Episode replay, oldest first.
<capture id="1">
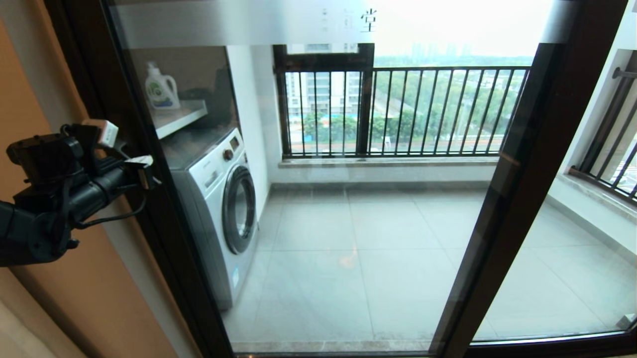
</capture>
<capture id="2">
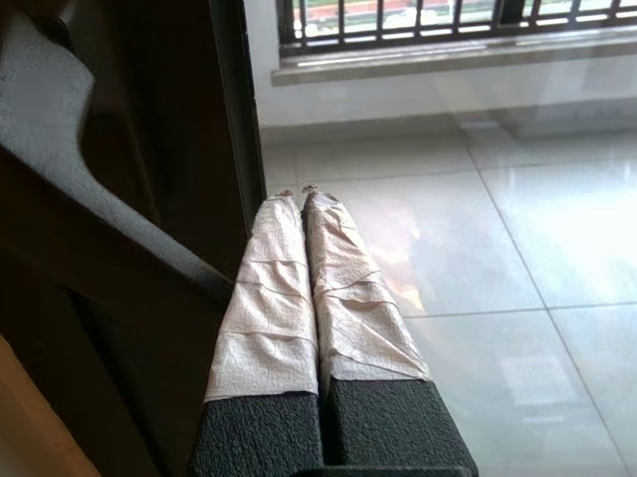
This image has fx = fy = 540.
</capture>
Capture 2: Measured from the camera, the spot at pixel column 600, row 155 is 1.88 m away.
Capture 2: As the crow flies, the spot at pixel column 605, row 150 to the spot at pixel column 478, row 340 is 0.97 m.
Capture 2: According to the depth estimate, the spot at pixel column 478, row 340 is 1.36 m from the camera.
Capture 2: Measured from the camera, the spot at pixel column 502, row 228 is 1.64 m away.
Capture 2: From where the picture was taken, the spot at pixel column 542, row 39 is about 1.90 m away.
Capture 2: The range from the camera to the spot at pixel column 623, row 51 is 1.90 m.
